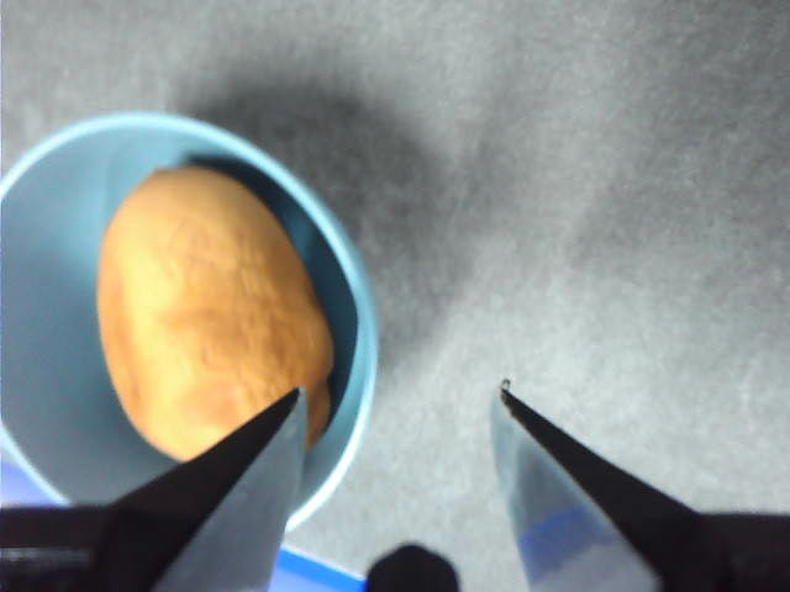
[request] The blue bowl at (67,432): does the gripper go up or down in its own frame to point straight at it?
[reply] down
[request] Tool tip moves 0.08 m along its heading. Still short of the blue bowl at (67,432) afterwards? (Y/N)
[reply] N
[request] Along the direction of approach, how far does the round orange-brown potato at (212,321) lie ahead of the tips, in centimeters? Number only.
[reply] 2.3
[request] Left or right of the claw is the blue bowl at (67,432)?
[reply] left
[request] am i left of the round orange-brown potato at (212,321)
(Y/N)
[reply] N
